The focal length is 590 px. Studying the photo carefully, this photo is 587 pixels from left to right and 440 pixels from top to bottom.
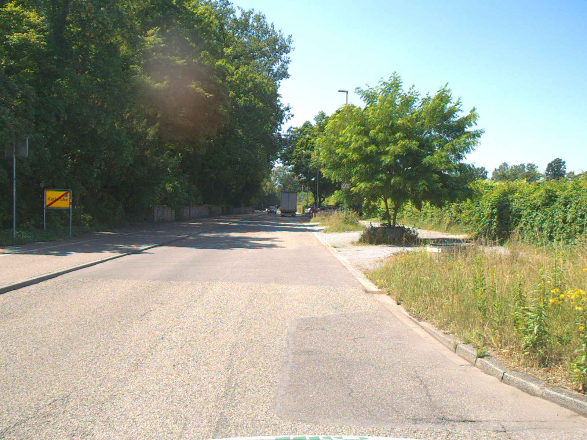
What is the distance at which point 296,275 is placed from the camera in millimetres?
13460

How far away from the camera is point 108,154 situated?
24.6m

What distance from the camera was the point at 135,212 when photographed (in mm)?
38531

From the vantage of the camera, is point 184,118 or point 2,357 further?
point 184,118

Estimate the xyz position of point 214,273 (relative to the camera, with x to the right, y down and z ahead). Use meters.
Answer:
(-1.74, 1.13, 13.10)

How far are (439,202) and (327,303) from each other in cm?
1455

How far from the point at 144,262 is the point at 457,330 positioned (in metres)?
10.3

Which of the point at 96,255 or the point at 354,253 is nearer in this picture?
the point at 96,255

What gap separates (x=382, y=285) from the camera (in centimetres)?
1178

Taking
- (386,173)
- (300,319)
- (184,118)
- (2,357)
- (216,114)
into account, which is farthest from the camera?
(216,114)

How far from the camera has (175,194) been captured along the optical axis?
47.3 meters

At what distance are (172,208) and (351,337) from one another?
4109 centimetres

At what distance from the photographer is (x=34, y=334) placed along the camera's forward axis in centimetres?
669

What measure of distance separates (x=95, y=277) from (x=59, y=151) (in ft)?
41.3

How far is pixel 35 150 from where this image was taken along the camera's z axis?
19918 mm

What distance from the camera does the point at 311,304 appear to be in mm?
9407

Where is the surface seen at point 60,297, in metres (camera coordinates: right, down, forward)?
(-3.66, 1.16, 9.28)

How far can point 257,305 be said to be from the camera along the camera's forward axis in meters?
9.01

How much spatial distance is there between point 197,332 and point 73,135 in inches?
755

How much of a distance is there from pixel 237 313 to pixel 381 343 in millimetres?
2405

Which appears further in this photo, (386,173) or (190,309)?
(386,173)

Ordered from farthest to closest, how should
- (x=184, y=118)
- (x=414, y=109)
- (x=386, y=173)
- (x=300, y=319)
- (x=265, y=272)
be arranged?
(x=184, y=118) → (x=414, y=109) → (x=386, y=173) → (x=265, y=272) → (x=300, y=319)

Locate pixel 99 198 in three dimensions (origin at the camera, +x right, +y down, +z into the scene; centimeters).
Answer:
(-983, -102, 2998)
